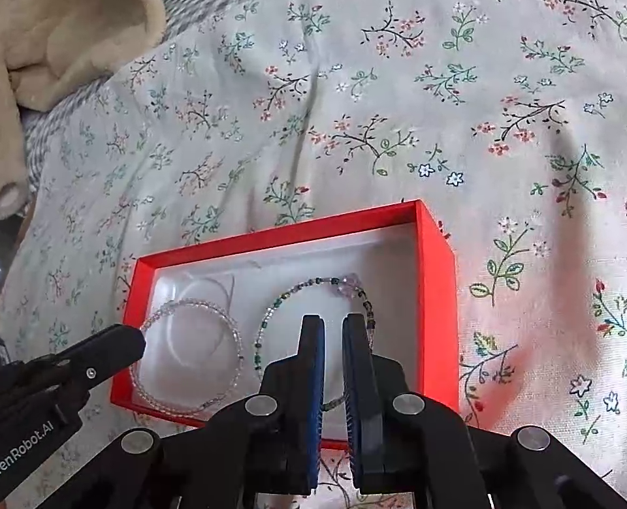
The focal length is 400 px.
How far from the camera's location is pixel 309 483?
68mm

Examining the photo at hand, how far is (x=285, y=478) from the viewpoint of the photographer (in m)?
0.07

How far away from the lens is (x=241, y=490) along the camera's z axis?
0.197 feet

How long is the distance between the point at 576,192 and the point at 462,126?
8.1cm

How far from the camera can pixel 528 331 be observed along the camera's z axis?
0.531 feet

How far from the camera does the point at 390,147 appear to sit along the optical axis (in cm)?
23.7

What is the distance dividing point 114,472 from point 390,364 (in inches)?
2.76

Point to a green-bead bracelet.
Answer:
(285, 294)

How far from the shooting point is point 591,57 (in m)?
0.20

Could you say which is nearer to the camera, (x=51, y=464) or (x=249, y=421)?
(x=249, y=421)

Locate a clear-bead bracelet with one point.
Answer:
(234,333)

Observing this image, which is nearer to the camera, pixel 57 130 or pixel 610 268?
pixel 610 268

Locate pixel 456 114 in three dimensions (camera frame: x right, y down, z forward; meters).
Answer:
(0.089, -0.087, 0.230)

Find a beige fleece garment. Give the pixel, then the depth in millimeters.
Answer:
[50, 25], 653 millimeters

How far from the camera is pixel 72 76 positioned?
55.7cm

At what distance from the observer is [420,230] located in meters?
0.14

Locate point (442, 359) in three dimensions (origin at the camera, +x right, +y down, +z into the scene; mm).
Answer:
(48, 41, 144)

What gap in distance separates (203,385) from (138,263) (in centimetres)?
8.8

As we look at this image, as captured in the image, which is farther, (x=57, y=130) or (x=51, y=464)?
(x=57, y=130)

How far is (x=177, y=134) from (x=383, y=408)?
0.40m
